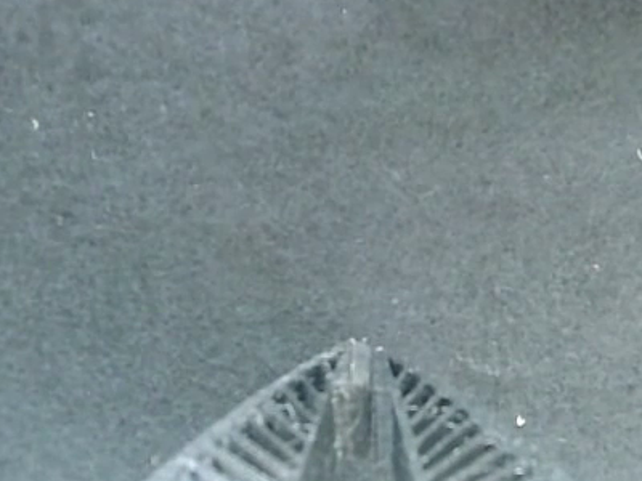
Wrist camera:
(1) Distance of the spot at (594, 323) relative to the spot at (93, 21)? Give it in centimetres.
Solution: 12.7 cm.
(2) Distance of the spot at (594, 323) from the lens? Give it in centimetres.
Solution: 14.5 cm.
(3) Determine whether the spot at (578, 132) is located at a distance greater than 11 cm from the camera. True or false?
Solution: True.
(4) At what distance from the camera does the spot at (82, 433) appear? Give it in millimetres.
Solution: 157 mm.
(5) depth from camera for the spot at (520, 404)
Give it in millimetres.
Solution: 144 mm.
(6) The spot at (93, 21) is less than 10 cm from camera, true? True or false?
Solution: False.
